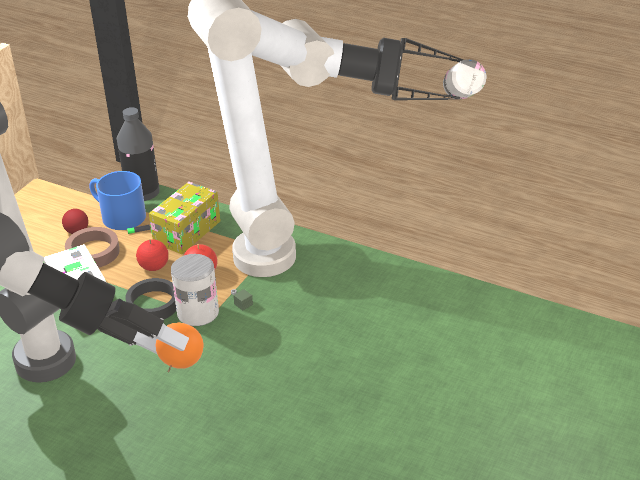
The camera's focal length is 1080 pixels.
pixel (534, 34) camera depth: 4.57 m.
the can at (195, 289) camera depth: 1.85 m.
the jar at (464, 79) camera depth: 1.96 m.
